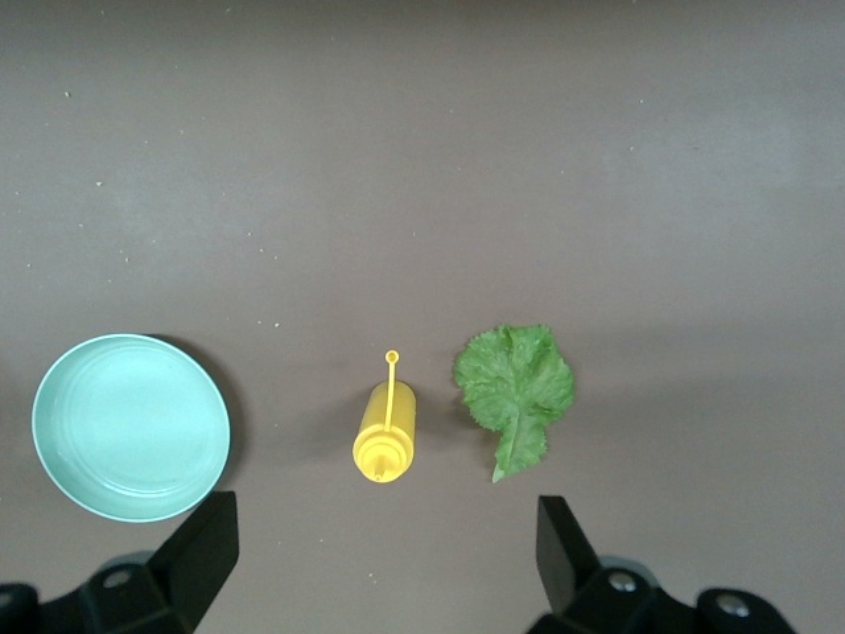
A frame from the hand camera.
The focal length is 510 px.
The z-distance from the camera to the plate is 53.2 centimetres.
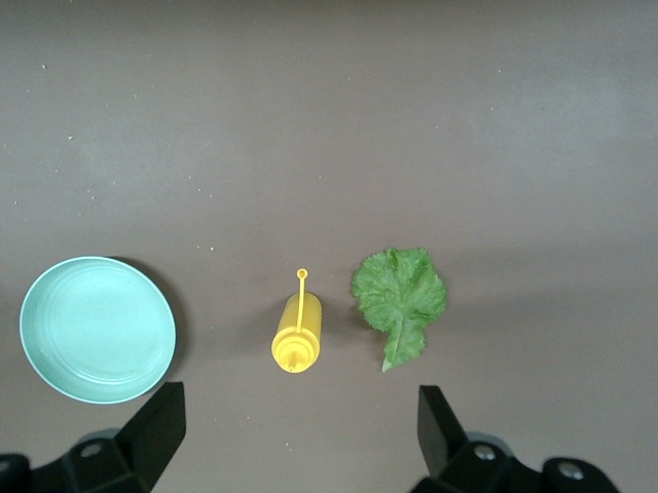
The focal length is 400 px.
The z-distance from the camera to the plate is 52.6 centimetres.
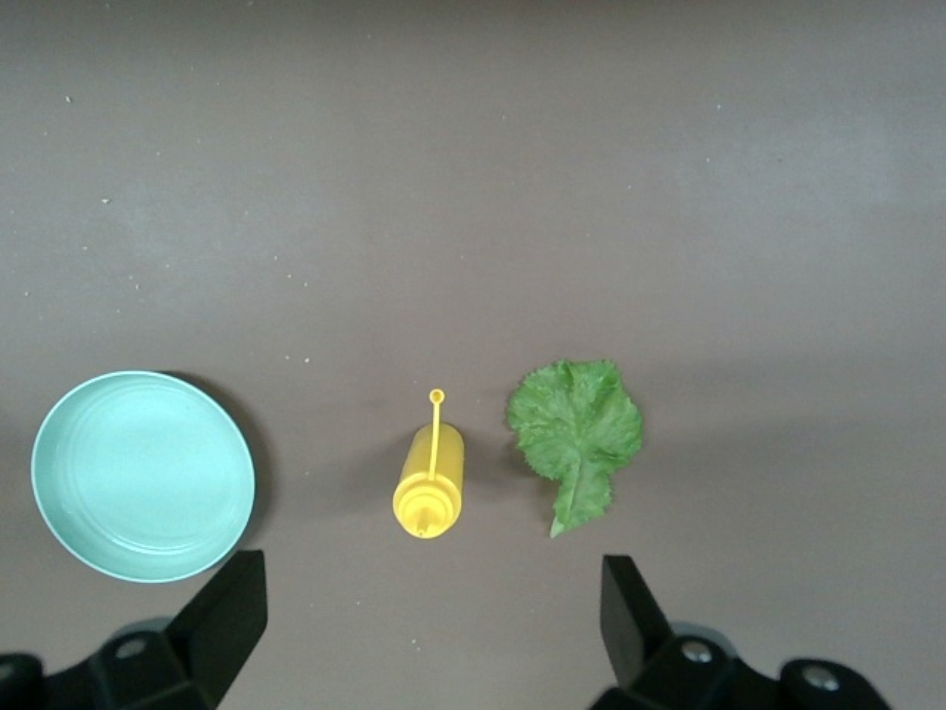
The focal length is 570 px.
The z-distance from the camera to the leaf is 52.4 centimetres.
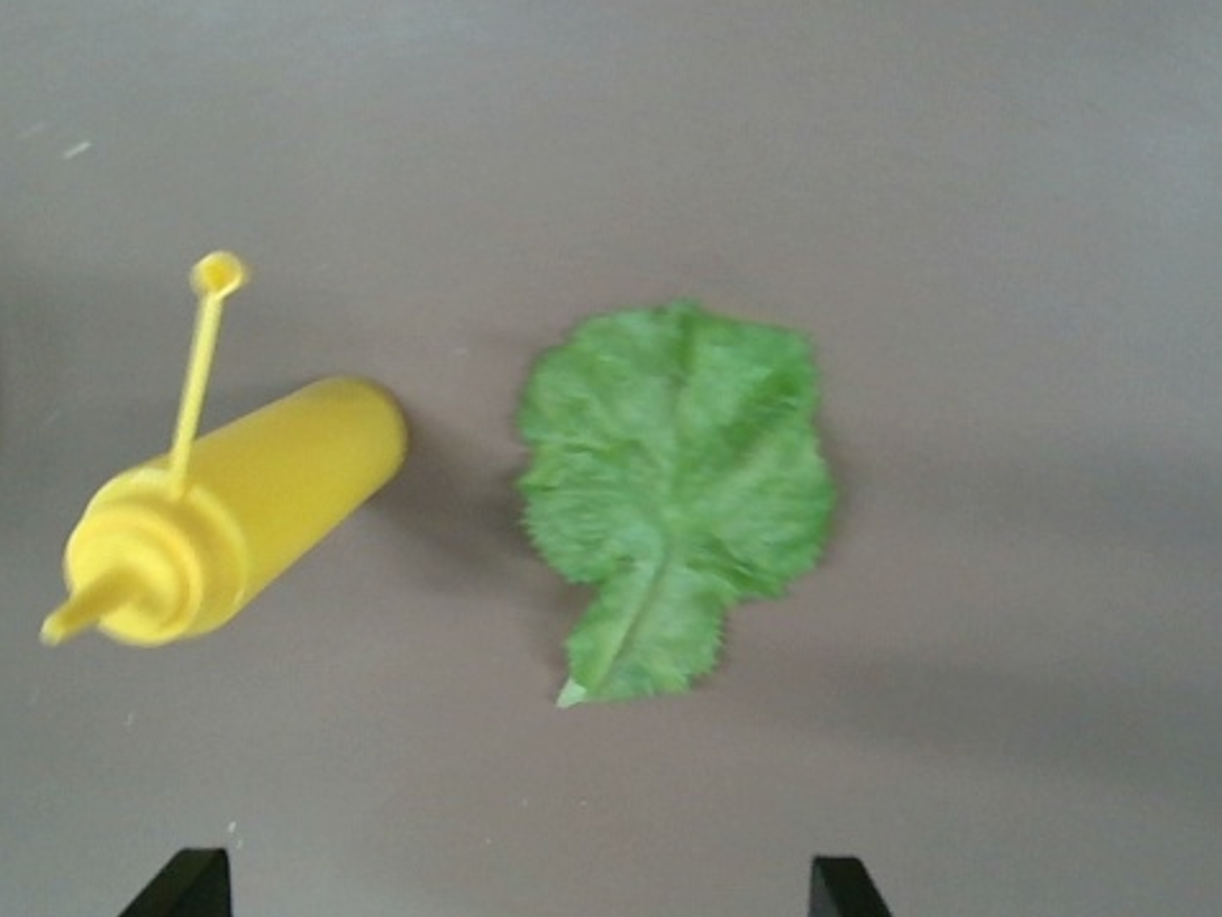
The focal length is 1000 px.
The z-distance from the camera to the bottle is 24.8 centimetres.
